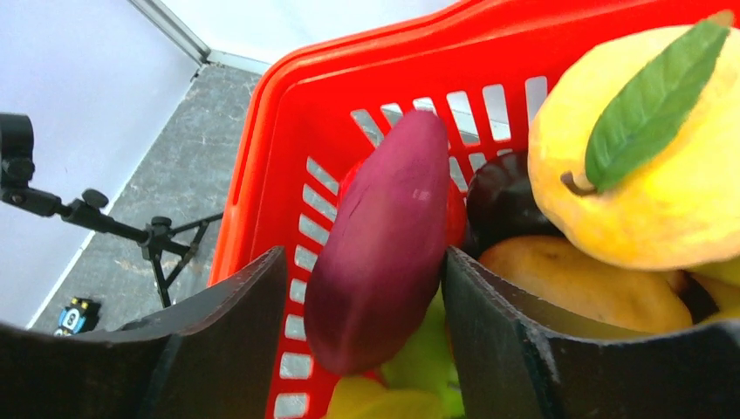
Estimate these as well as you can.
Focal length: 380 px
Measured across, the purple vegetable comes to 4 cm.
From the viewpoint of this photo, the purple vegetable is 12 cm away.
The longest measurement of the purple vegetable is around 10 cm.
